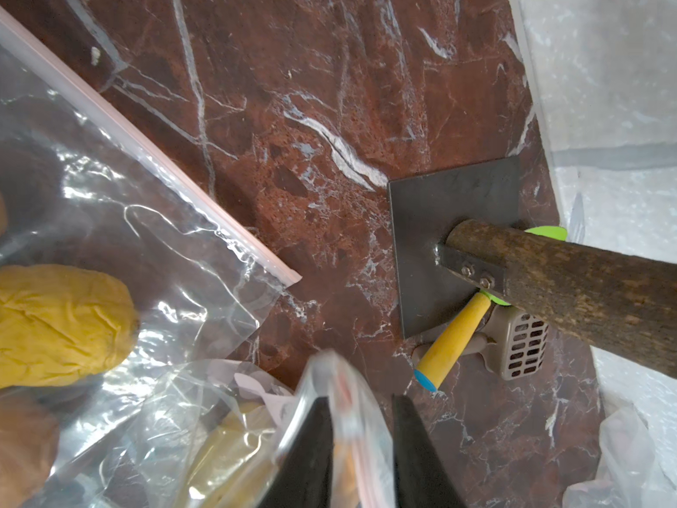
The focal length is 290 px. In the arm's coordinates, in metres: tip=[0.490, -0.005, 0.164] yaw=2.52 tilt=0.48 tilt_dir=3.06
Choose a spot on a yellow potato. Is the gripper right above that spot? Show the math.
Yellow potato: pixel (41, 324)
Spot straight below the gripper: (286, 274)
Gap right in the image ~ -0.121 m
Gap up in the image ~ 0.007 m (as if seen from straight overhead; perspective puts the point's pixel below the landing spot)
Image right, in the arm's axes = (cos(yaw), sin(yaw)) = (cos(2.52), sin(2.52)) = (-0.813, 0.582)
Image up, in the arm's axes = (-sin(yaw), cos(yaw)) = (-0.582, -0.813)
Move = gap right * image right + gap up * image up = -0.121 * (-0.813, 0.582) + 0.007 * (-0.582, -0.813) = (0.094, -0.076) m
Target = tip + move = (0.490, -0.005) + (0.094, -0.076) = (0.584, -0.081) m
Length of the move = sqrt(0.094**2 + (-0.076)**2) = 0.121 m
Lined up (within 0.02 m)? 0.121 >= 0.02, so no
